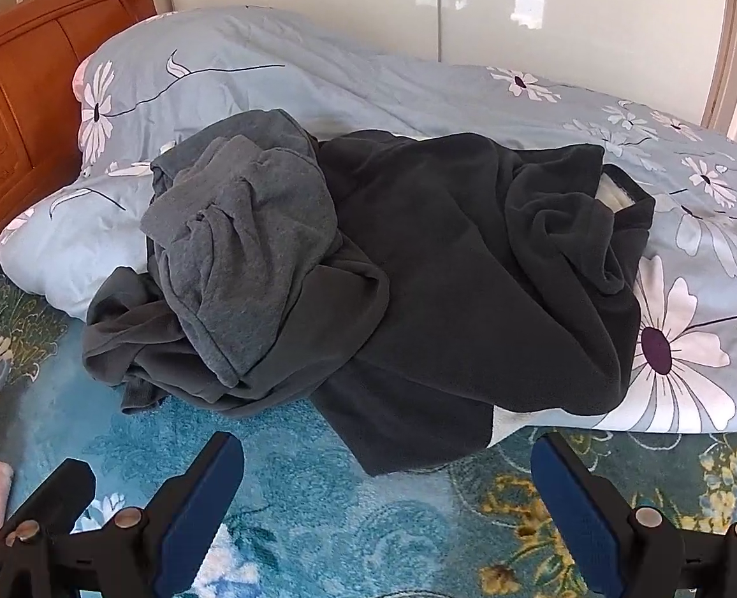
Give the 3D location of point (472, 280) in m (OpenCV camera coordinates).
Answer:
(0.086, -0.016, 0.315)

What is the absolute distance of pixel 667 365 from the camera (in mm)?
273

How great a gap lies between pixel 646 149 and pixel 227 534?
2.942 feet

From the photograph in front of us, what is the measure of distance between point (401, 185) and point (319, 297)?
186 millimetres

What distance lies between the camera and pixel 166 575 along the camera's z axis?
5.8cm

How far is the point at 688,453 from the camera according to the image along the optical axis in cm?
25.3

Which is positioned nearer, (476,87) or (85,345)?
(85,345)

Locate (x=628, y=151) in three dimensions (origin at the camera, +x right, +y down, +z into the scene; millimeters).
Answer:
(482, -290, 580)

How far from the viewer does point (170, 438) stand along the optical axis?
332mm

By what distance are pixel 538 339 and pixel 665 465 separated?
18.7cm

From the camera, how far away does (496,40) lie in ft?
3.522

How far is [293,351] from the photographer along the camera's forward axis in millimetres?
305

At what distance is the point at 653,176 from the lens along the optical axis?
0.502m

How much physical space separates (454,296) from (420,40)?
1.231 meters

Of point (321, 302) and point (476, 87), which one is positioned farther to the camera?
point (476, 87)

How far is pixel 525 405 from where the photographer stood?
249 millimetres

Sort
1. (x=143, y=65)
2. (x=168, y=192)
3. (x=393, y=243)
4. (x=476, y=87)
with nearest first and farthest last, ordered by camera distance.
(x=168, y=192), (x=393, y=243), (x=143, y=65), (x=476, y=87)

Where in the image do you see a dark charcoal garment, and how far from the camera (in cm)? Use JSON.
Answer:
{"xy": [449, 274], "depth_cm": 33.4}
